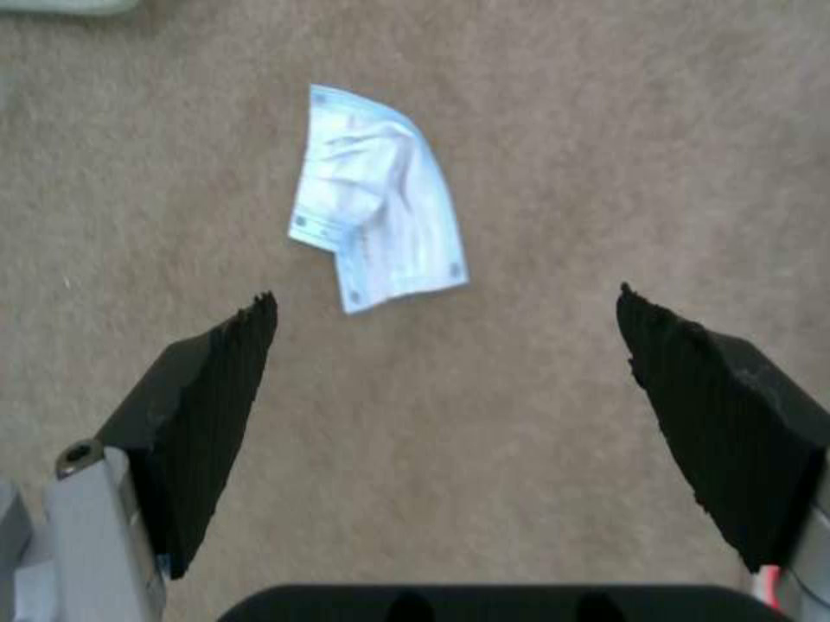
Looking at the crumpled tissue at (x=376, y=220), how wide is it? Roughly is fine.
107 mm
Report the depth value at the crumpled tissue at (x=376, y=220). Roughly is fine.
293 mm
